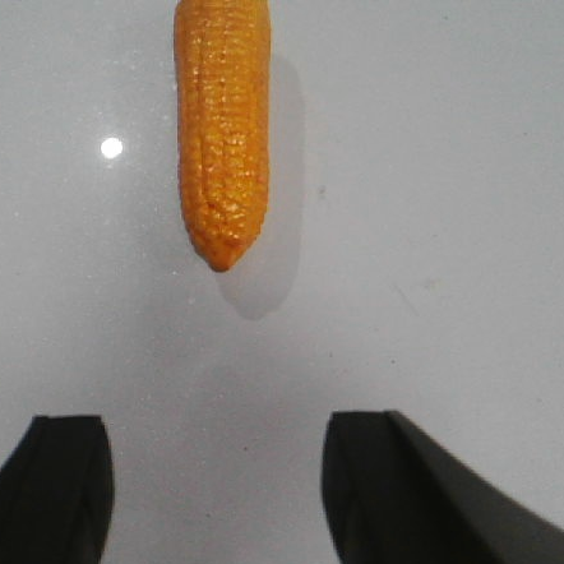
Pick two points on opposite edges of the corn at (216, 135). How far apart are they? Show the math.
Actual size ≈ 3.6 cm
Edges: (179, 135), (267, 135)
Size in pixels = 267 - 179 = 88 px
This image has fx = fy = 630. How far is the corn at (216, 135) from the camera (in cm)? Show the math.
Depth = focal length * actual size / size in pixels = 630 * 3.6 / 88 = 25.8 cm
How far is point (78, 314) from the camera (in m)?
0.287
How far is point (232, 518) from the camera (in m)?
0.253
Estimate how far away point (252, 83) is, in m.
0.257
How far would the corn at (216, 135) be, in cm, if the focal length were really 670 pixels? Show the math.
Depth = focal length * actual size / size in pixels = 670 * 3.6 / 88 = 27.4 cm
